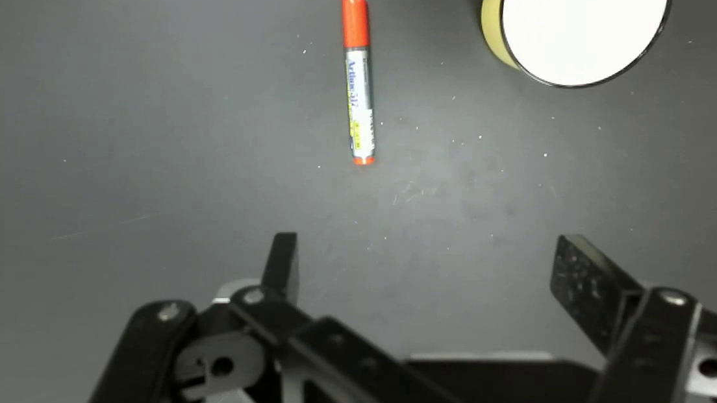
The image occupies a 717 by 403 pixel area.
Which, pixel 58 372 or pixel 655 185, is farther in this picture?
pixel 58 372

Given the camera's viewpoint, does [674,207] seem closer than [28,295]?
Yes

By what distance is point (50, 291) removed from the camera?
0.467m

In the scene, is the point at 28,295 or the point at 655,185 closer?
the point at 655,185

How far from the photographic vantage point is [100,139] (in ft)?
1.353

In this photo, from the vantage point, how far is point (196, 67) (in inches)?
15.33

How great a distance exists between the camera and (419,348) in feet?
1.571

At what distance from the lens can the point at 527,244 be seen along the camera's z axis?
437 mm

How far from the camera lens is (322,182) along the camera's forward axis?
0.421 meters

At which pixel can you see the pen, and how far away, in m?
[358, 83], 0.374 m

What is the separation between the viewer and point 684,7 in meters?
0.367

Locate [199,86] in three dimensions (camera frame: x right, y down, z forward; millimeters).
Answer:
(-134, -97, 394)

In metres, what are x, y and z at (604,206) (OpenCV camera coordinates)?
(0.213, 0.004, 0.422)

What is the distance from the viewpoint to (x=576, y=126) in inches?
15.72

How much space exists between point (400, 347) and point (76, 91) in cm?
38.0

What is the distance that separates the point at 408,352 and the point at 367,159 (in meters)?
0.207

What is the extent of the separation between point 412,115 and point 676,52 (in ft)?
0.677

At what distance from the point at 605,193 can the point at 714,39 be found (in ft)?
0.455
